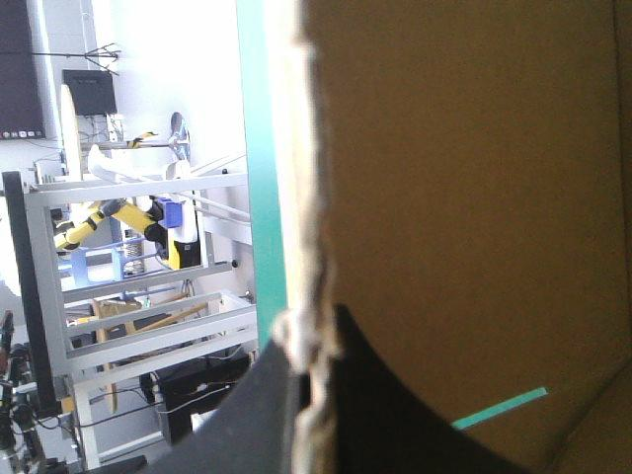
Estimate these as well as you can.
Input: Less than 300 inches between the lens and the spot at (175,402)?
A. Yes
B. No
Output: A. Yes
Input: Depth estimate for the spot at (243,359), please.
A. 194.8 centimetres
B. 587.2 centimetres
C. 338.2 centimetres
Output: C. 338.2 centimetres
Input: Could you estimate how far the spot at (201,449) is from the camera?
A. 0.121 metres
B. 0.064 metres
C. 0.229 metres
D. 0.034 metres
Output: B. 0.064 metres
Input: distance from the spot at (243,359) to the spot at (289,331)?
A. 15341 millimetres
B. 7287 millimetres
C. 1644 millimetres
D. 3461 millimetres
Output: D. 3461 millimetres
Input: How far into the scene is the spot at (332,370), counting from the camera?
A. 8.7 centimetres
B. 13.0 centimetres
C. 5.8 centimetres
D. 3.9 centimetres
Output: A. 8.7 centimetres
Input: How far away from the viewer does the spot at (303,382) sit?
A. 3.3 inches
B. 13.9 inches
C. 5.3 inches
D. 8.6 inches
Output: A. 3.3 inches
